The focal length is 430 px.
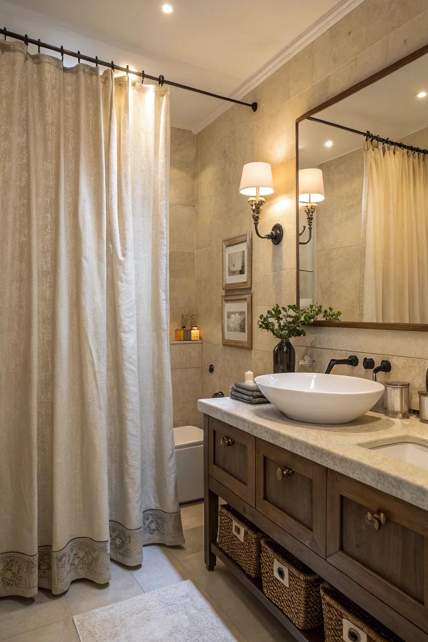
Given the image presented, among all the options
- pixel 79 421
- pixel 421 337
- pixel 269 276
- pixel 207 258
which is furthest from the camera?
pixel 207 258

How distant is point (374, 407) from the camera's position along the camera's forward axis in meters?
1.86

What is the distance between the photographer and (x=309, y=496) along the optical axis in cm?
141

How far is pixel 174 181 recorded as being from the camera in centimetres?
340

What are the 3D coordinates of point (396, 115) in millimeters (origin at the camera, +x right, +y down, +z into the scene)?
(742, -837, 1763)

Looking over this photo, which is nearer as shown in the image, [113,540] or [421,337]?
[421,337]

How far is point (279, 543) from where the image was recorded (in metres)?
1.55

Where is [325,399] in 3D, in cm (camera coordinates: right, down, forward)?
(38, 27, 146)

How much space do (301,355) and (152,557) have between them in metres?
1.29

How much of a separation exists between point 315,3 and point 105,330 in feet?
5.93

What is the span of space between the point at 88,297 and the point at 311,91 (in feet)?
5.05

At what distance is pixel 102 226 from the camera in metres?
2.06

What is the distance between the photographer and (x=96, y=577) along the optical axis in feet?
6.48

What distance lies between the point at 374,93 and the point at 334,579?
6.12 ft

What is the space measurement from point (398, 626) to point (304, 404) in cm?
65

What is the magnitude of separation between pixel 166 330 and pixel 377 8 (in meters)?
1.72

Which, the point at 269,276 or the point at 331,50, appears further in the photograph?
the point at 269,276

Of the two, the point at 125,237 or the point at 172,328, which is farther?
the point at 172,328

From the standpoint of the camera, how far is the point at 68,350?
2.00 metres

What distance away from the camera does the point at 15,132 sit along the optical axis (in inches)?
75.5

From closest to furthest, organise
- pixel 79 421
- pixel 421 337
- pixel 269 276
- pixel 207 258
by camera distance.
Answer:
pixel 421 337, pixel 79 421, pixel 269 276, pixel 207 258

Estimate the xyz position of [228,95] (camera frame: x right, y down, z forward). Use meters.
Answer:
(0.09, -1.50, 2.88)

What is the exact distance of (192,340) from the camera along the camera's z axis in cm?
337
